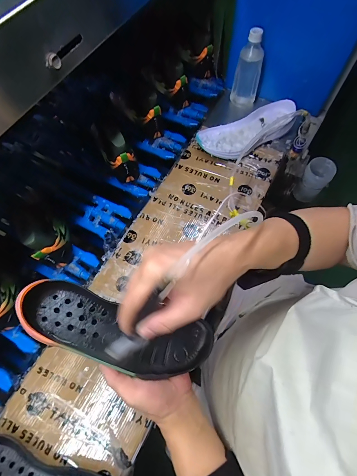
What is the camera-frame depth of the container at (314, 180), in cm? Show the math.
Edge pixels: (328, 158), (300, 201)
True size parallel to the image plane ≈ 14.8 cm
Size in the image = √((328 - 300)² + (201 - 158)²) = 51 px
Focal length ≈ 250 px
Depth = focal length × true size / size in the image = 250 × 14.8 / 51 = 72.5 cm
